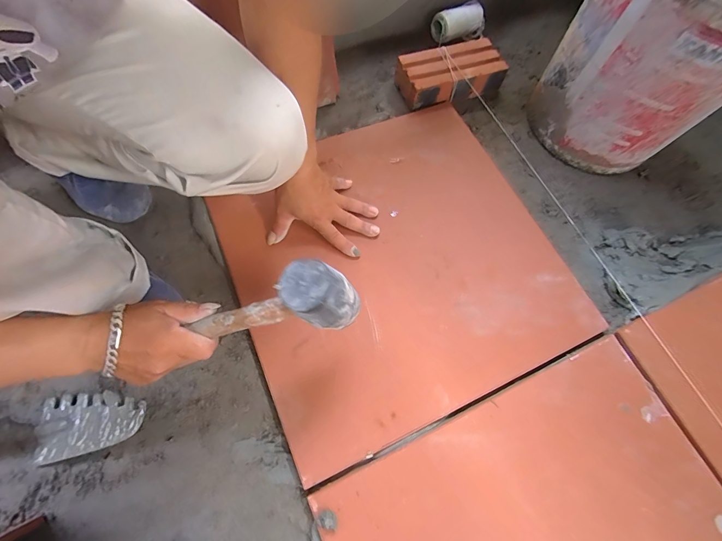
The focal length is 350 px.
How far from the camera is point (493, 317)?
52.3cm

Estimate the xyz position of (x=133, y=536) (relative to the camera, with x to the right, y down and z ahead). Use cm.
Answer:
(-27.0, 31.7, 41.5)

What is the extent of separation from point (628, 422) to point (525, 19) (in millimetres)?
893

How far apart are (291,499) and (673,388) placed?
1.756 feet

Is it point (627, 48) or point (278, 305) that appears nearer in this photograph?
point (278, 305)

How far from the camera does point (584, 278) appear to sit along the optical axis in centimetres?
58.3

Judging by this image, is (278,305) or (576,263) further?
(576,263)

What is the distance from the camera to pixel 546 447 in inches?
17.96

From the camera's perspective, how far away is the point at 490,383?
486 millimetres

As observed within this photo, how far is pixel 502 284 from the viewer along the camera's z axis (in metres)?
0.543

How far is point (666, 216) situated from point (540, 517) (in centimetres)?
55.6

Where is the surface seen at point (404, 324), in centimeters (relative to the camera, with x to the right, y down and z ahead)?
(6.4, 7.9, 51.4)

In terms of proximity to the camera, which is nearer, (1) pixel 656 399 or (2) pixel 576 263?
(1) pixel 656 399

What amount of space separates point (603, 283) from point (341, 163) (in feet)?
1.578

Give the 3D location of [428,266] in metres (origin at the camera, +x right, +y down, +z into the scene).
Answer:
(0.107, -0.007, 0.555)

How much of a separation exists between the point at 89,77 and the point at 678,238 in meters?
0.841

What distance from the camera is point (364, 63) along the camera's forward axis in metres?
0.736

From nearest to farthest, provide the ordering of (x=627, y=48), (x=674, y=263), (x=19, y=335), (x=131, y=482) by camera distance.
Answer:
(x=19, y=335) < (x=131, y=482) < (x=627, y=48) < (x=674, y=263)

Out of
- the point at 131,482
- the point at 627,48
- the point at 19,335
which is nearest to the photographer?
the point at 19,335

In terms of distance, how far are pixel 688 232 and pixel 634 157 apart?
166mm

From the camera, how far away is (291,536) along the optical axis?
16.63 inches

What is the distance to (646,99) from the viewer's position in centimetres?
50.5

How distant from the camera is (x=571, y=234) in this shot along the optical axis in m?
0.589
